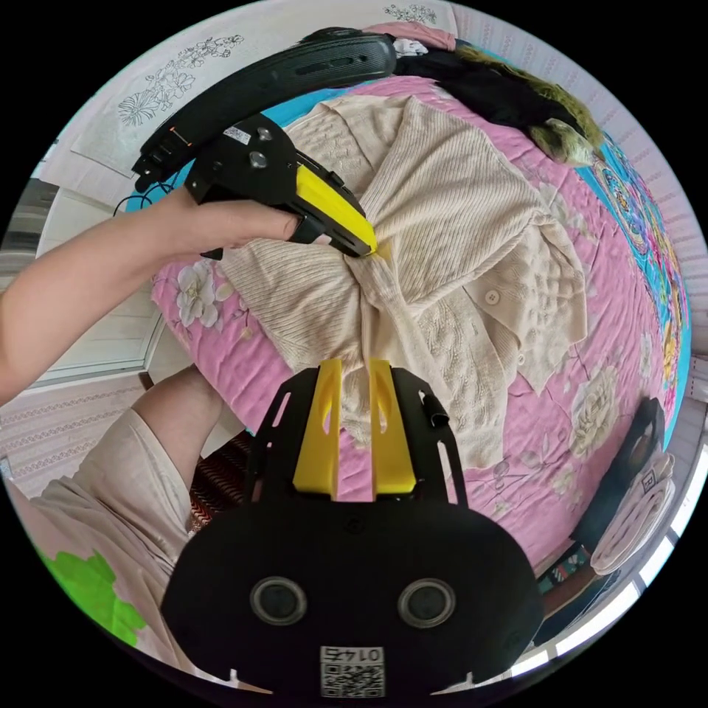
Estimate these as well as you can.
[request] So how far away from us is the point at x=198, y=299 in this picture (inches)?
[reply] 10.7 inches.
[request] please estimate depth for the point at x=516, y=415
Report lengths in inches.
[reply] 9.3 inches.
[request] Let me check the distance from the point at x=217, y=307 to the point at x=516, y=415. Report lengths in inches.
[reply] 18.5 inches.
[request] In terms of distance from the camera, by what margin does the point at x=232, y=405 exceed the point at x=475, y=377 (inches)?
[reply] 2.9 inches.
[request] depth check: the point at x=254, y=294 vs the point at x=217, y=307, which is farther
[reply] The point at x=217, y=307.
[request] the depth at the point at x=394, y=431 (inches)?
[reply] 3.0 inches.
